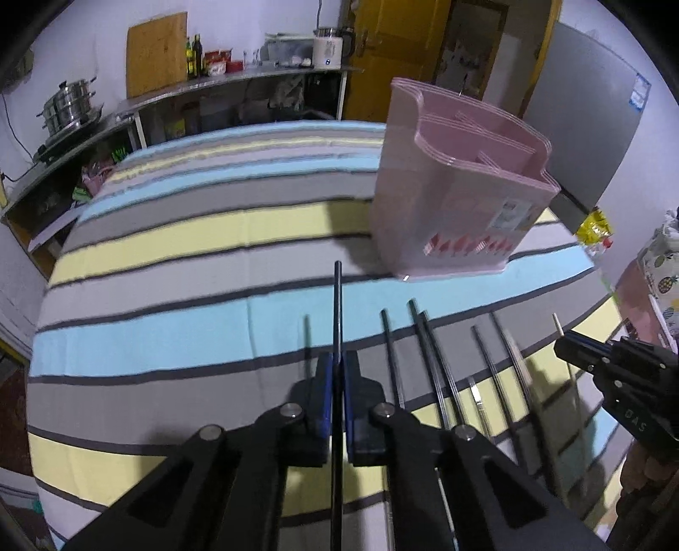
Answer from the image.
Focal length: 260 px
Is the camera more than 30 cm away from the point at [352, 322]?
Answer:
no
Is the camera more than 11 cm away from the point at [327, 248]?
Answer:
yes
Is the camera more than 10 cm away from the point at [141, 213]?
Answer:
yes
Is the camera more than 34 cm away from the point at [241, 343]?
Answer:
no
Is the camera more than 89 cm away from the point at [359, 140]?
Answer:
no
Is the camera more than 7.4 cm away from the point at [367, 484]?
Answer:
yes
